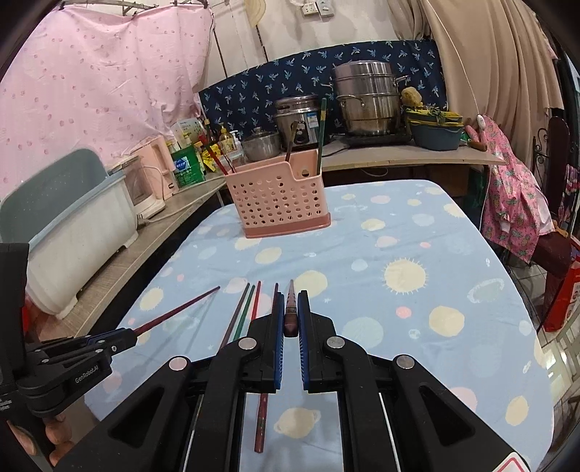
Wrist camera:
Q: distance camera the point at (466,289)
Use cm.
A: approx. 22.6 cm
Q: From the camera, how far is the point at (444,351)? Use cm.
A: approx. 17.6 cm
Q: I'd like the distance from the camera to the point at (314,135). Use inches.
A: approx. 36.4 in
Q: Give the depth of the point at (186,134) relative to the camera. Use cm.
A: approx. 94.1 cm
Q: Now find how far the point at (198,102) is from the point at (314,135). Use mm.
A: approx. 821 mm
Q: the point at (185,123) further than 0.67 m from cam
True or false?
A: true
